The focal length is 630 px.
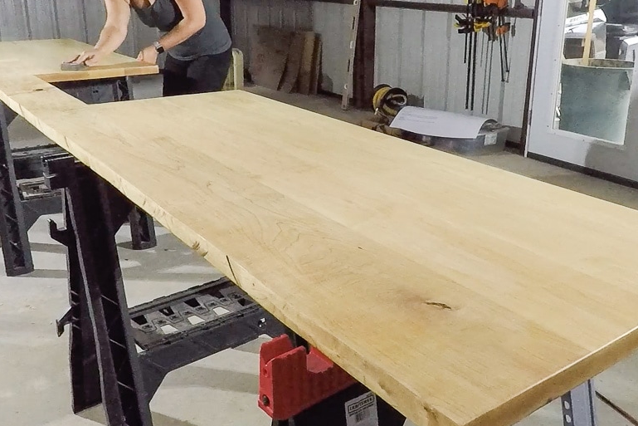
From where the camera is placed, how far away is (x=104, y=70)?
8.62ft

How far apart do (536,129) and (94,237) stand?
3.90 m

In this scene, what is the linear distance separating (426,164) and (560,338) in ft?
2.21

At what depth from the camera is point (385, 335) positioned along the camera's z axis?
68 centimetres

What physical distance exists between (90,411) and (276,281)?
144 cm

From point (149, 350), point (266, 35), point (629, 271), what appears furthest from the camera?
point (266, 35)

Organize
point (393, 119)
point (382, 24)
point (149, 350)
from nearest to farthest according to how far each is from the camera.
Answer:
point (149, 350)
point (393, 119)
point (382, 24)

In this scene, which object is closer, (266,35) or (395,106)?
(395,106)

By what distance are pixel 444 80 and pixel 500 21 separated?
85 cm

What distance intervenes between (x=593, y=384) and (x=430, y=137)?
3.85m

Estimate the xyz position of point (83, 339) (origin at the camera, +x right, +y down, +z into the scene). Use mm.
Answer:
(-702, 376, 1889)

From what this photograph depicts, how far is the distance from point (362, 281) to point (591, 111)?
406 centimetres

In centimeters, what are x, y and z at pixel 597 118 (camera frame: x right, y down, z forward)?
(190, -64, 429)

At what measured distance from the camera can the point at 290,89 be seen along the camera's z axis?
745 cm

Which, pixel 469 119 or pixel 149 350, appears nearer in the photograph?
pixel 149 350

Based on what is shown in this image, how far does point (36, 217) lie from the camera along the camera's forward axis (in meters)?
2.95

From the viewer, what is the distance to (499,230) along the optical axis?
950 mm

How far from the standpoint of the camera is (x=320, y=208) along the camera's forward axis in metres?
1.04

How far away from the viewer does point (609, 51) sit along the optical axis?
4117 mm

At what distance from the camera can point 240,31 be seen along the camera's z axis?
8.53 metres

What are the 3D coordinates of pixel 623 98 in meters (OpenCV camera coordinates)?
(1.97, -0.74, 4.08)

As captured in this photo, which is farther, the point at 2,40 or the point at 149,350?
the point at 2,40

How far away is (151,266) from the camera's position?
9.79 feet
